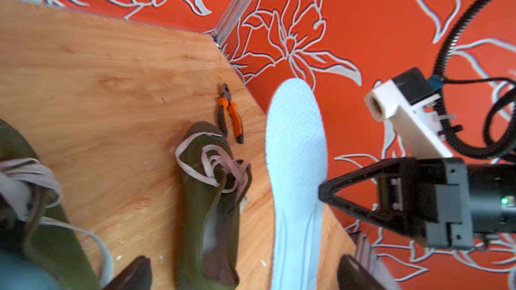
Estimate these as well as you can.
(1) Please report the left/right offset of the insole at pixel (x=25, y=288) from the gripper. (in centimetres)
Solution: 15.5cm left
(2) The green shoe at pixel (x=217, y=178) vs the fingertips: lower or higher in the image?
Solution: higher
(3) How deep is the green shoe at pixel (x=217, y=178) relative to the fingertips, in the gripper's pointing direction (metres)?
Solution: 0.185m
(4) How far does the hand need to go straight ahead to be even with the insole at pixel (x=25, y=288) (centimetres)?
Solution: 3.0cm
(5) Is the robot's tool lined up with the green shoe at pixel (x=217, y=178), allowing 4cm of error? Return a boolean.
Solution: false
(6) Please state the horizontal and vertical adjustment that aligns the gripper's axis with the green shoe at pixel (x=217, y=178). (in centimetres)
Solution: 3.6cm left / 8.6cm down
